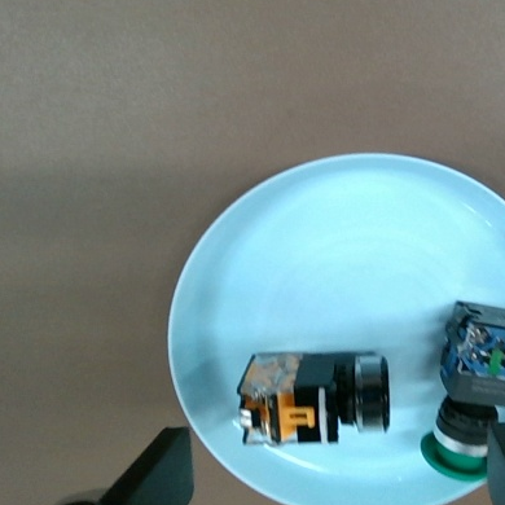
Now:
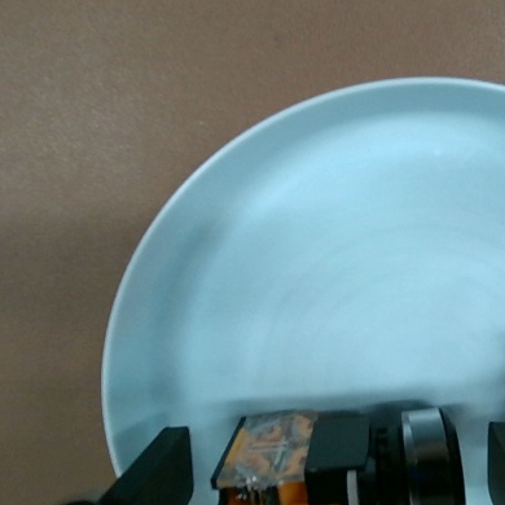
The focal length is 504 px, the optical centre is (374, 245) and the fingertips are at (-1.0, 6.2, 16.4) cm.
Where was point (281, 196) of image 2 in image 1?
[286, 214]
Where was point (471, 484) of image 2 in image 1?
[400, 407]
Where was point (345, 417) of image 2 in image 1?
[319, 358]
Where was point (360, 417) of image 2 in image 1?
[329, 359]
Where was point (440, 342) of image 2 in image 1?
[385, 313]
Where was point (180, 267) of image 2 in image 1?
[219, 257]
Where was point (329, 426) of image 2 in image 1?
[309, 363]
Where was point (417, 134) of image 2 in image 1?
[378, 181]
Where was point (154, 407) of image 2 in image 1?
[199, 344]
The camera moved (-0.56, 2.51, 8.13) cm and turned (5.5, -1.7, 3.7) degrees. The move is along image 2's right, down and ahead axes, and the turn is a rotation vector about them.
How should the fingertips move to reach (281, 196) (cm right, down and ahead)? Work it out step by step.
In image 1: (286, 214)
Lens distortion: small
With the camera's turn undone = (286, 214) rotated by (-5.5, 1.7, -3.7) degrees = (301, 268)
Disparity in y = 268 - 196 = 72 px
Pixels from centre = 268 - 245 = 23 px
Depth = (focal length × move down - pixels from centre × move ahead) / disparity = (504 × 2.51 - 23 × 8.13) / 72 = (1265.04 - 186.99) / 72 = 1078.05 / 72 = 15.0 cm
Right of the camera = (x - centre x) × depth / focal length = (281 - 374) × 15.0 / 504 = -2.8 cm
Down from the camera = (y - centre y) × depth / focal length = (196 - 245) × 15.0 / 504 = -1.5 cm
From the fingertips = (right, down, depth) - fingertips = (-2.8, -1.5, 15.0) - (-1.0, 6.2, 16.4) = (-1.8, -7.7, -1.4) cm
Between the fingers? no
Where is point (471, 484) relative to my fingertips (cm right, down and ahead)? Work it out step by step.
In image 1: (400, 407)
Lens distortion: small
With the camera's turn undone = (400, 407) rotated by (-5.5, 1.7, -3.7) degrees = (429, 460)
Disparity in x = 429 - 471 = -42 px
Pixels from centre = 429 - 374 = 55 px
Depth = (focal length × move right - pixels from centre × move ahead) / disparity = (504 × (-0.56) - 55 × 8.13) / (-42) = (-282.24 - 447.15) / (-42) = -729.39 / (-42) = 17.4 cm
Right of the camera ≈ 3.4 cm
Down from the camera ≈ 8.4 cm
From the fingertips = (right, down, depth) - fingertips = (3.4, 8.4, 17.4) - (-1.0, 6.2, 16.4) = (4.4, 2.2, 1.0) cm
Between the fingers? no
